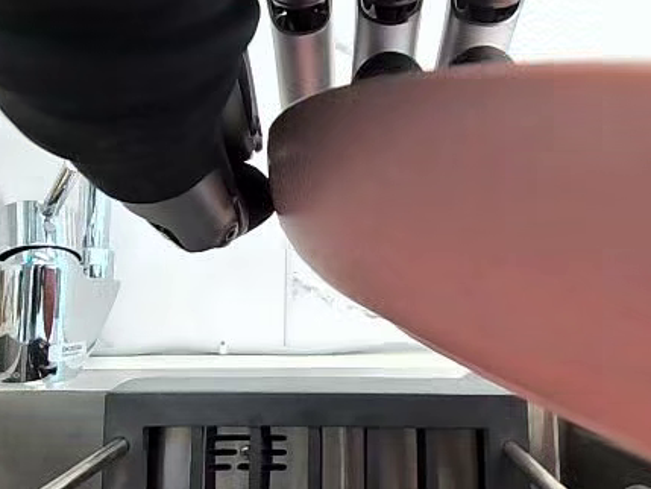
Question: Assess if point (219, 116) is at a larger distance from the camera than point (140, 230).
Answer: no

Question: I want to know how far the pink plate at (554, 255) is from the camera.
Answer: about 5.7 cm

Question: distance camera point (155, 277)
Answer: about 37.7 cm

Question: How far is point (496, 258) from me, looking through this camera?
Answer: about 6.3 cm

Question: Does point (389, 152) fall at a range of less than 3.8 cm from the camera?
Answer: no

